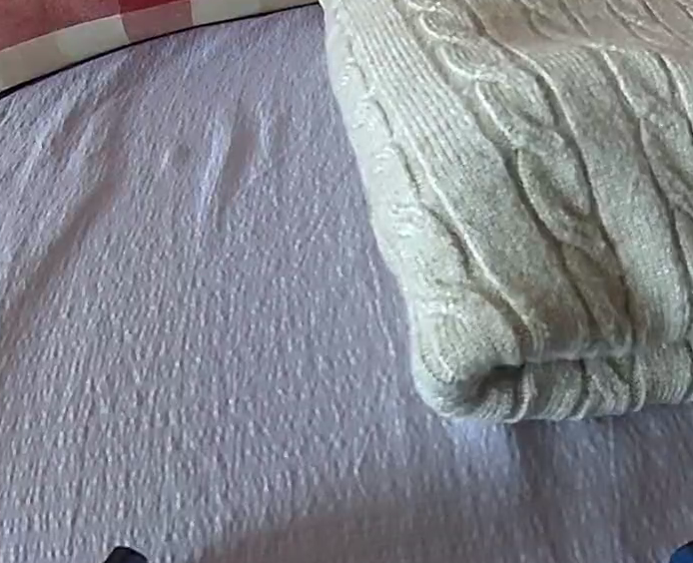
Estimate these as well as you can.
Query: Range to point (229, 14)?
Result: 28.2cm
Query: Distance of point (523, 334) from camera < 4cm?
Result: no
Query: point (454, 305) vs point (132, 271), which is further away
Result: point (132, 271)
Query: Checking: how far is point (132, 271) from point (454, 305)?
Result: 10.1cm
Query: When you look at this photo, can you tell me which of the two, point (656, 136) or point (54, 333), is positioned farther away from the camera that took it?
Result: point (54, 333)
Query: How far from the camera would you say point (458, 71) is?
Result: 12.0cm
Query: Please compute the straight-line distance between point (229, 14) and point (458, 71).
Result: 20.2cm
